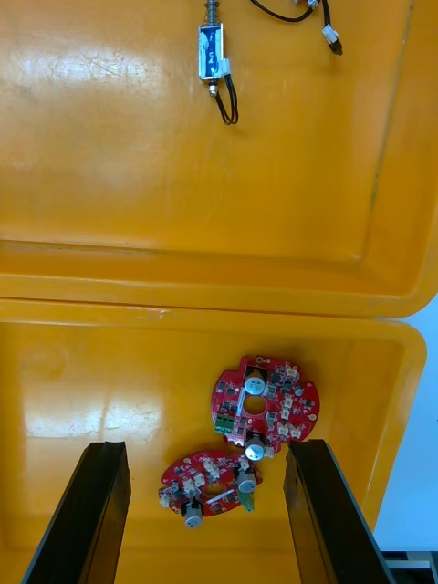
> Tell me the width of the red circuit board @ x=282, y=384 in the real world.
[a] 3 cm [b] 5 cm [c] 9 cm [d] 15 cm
c
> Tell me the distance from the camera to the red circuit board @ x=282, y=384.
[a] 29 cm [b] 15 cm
a
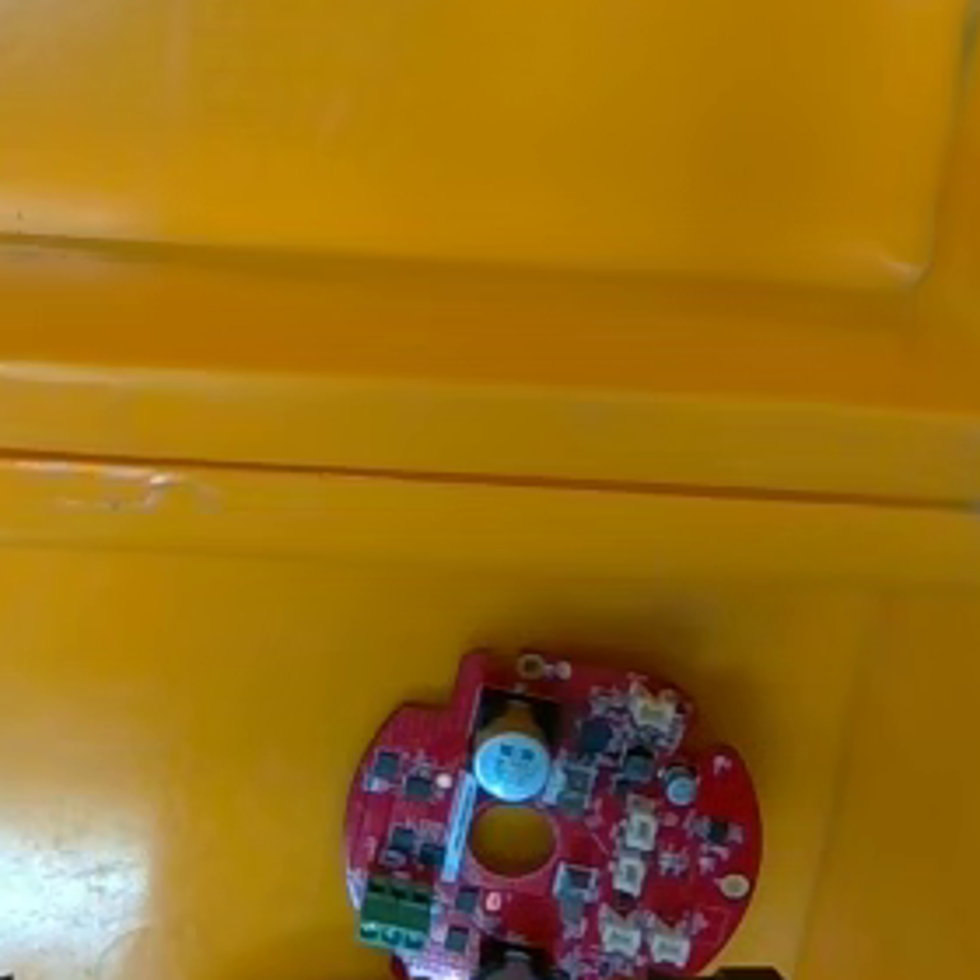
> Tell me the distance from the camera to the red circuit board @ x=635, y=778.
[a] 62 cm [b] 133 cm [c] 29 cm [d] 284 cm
c
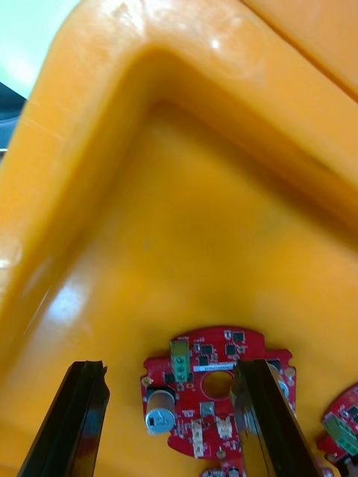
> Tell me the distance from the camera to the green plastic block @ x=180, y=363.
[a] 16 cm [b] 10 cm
a
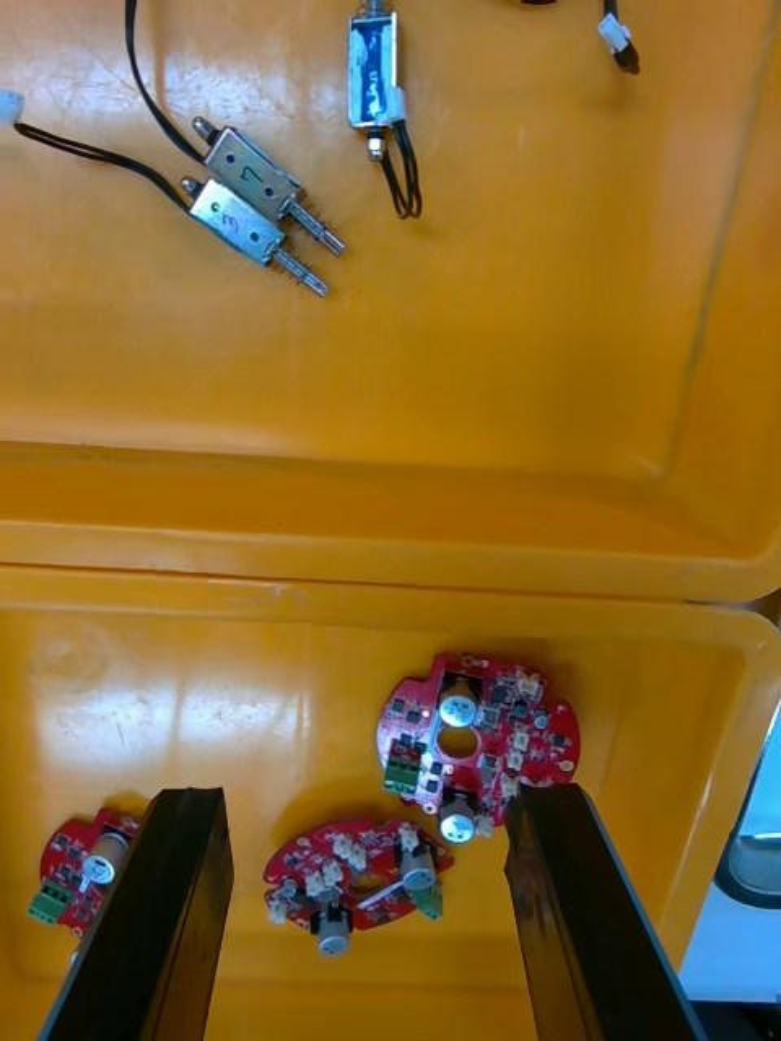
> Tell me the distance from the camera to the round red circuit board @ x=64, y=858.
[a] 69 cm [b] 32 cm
b
